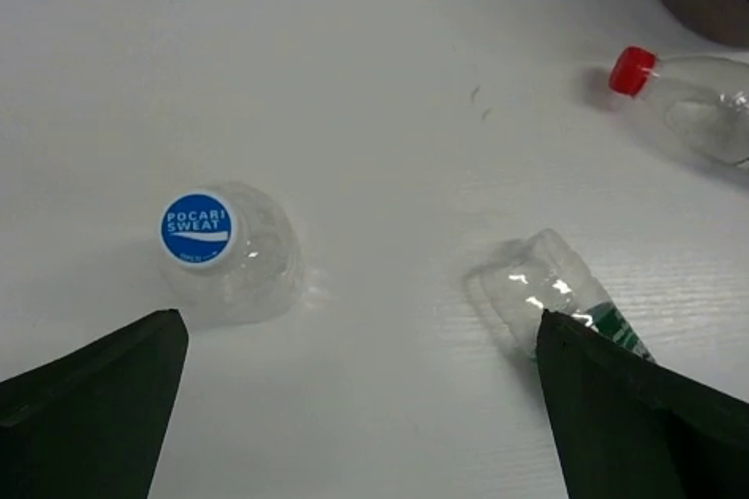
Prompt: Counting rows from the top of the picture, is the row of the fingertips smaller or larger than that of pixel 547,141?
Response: larger

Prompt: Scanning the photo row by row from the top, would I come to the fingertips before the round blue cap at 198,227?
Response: no

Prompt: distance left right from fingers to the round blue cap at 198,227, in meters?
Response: 0.055 m to the left

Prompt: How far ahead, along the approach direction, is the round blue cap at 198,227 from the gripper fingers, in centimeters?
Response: 5.9 cm

